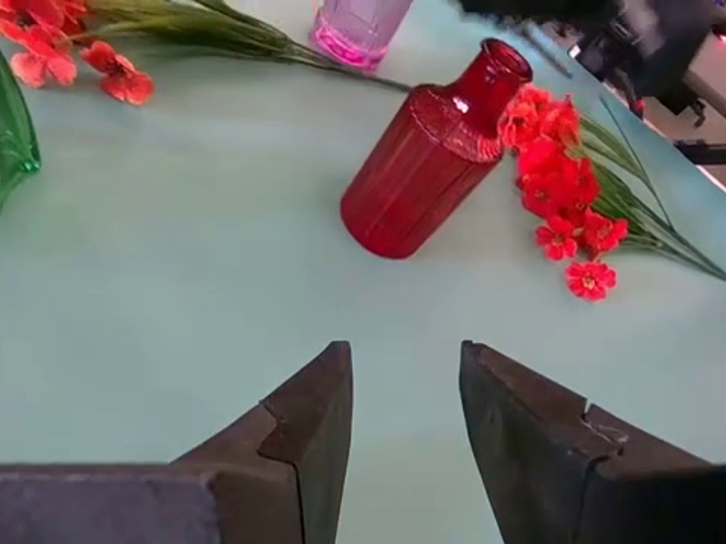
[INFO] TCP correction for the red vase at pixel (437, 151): 2.5 cm to the right; 3.1 cm up.
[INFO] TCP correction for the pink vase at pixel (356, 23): 1.9 cm to the left; 11.1 cm up.
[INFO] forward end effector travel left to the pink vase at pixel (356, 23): 32.3 cm.
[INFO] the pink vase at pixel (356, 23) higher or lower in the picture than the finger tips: Higher.
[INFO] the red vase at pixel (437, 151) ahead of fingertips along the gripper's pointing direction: 15.0 cm.
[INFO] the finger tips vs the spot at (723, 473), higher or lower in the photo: Higher.
